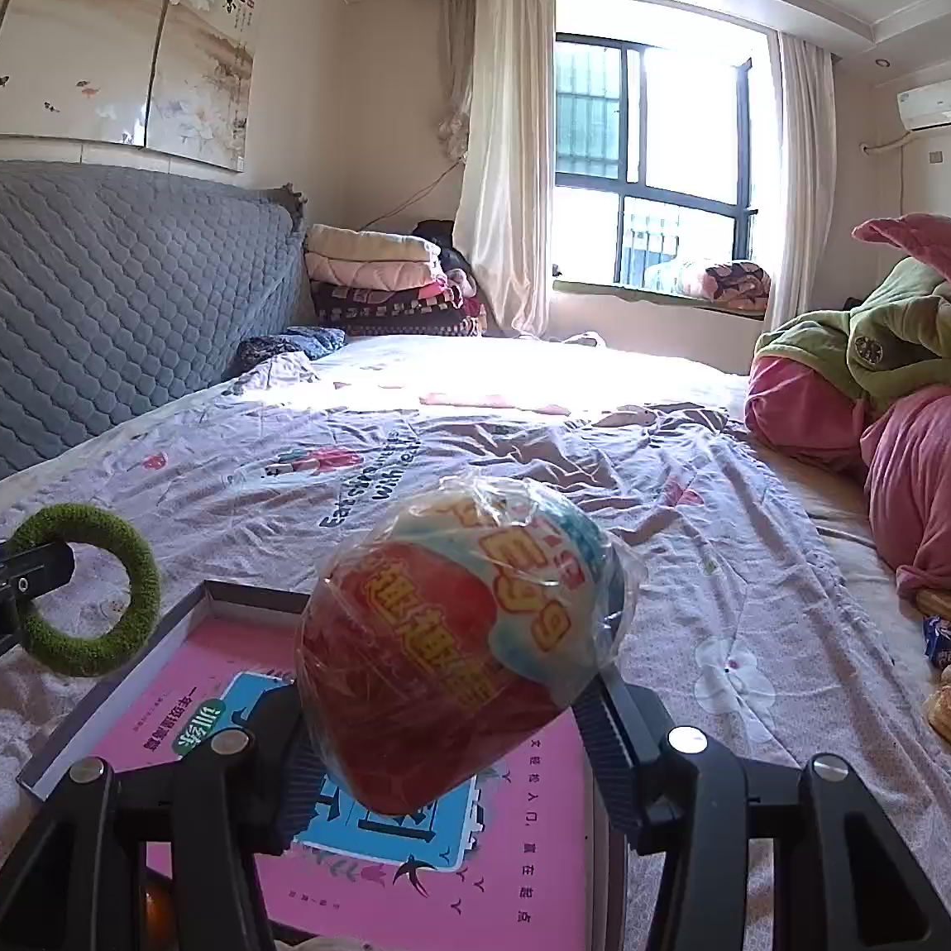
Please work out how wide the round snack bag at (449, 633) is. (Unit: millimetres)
46 millimetres.
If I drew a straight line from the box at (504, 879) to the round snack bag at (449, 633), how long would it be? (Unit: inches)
7.3 inches.
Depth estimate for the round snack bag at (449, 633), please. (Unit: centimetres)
7.7 centimetres.
